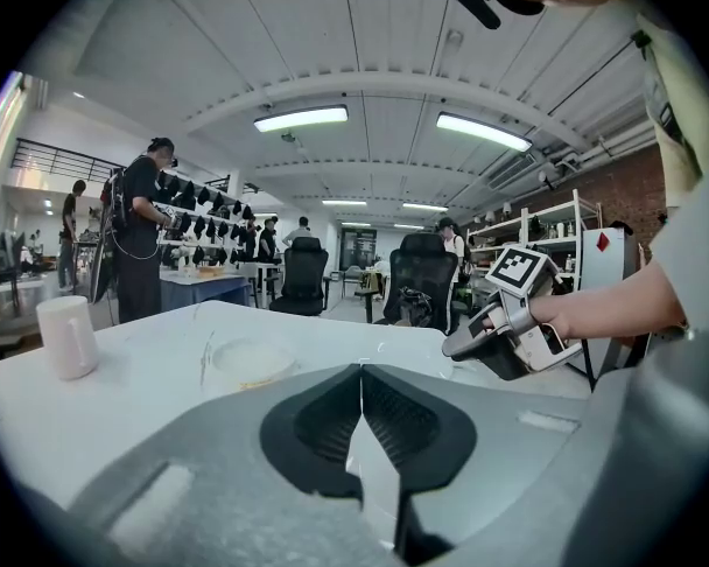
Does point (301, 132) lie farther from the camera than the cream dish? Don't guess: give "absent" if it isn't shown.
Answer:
Yes
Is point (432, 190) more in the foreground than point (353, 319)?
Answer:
No
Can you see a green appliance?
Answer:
No
